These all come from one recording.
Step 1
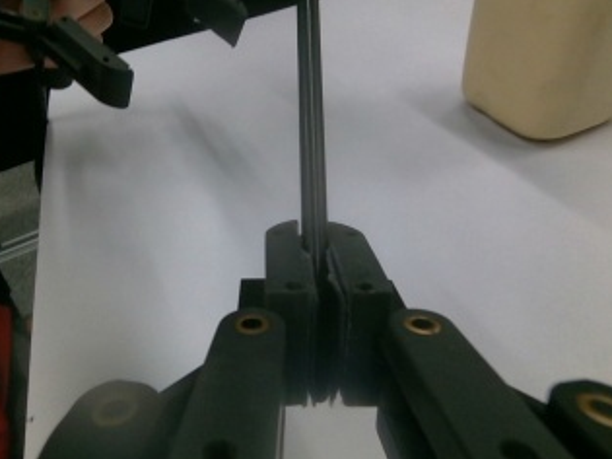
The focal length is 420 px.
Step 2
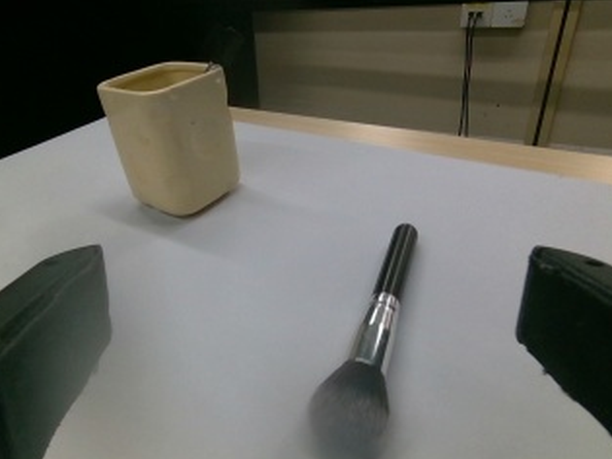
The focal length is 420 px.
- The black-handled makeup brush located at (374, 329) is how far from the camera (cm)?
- 21.6 cm
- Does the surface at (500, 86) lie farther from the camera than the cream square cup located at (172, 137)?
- Yes
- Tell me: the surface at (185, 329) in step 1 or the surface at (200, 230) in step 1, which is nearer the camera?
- The surface at (185, 329) in step 1
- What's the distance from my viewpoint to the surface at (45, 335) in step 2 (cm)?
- 6.4 cm
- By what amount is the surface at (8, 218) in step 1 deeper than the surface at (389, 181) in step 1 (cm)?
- 101.1 cm
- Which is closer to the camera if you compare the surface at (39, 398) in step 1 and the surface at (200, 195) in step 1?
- The surface at (39, 398) in step 1
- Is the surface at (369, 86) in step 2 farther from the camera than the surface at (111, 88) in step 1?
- Yes
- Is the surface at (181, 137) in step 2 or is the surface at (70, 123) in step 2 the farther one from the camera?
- The surface at (70, 123) in step 2
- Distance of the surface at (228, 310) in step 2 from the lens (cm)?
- 25.8 cm
